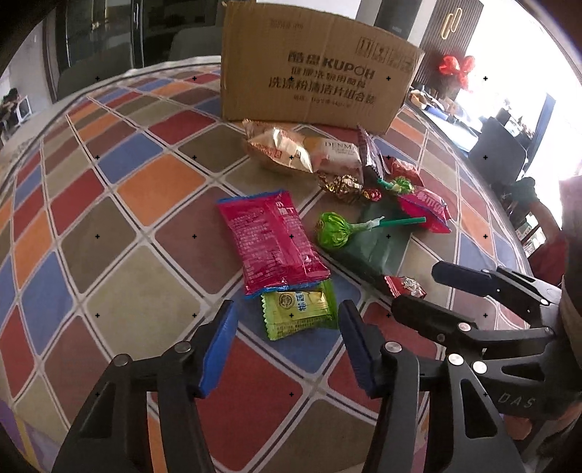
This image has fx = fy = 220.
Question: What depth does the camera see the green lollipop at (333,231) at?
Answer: It's roughly 14.2 cm from the lens.

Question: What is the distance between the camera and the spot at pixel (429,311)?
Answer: 9.8 cm, roughly.

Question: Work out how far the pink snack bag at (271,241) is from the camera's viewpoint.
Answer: 13.8 cm or so.

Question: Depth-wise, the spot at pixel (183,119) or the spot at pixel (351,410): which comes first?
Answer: I'd say the spot at pixel (351,410).

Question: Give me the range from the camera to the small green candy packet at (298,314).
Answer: 11.9 cm from the camera.

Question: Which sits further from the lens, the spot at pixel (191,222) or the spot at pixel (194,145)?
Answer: The spot at pixel (194,145), by depth.

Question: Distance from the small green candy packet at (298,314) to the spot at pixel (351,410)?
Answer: Estimated: 6.8 cm.

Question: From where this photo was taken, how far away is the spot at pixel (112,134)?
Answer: Maybe 20.1 cm.

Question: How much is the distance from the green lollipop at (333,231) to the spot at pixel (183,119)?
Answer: approx 23.5 cm

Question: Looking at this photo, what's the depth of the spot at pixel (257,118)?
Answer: Somewhere near 23.1 cm.

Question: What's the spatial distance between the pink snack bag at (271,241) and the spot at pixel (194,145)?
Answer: I'd say 14.8 cm.

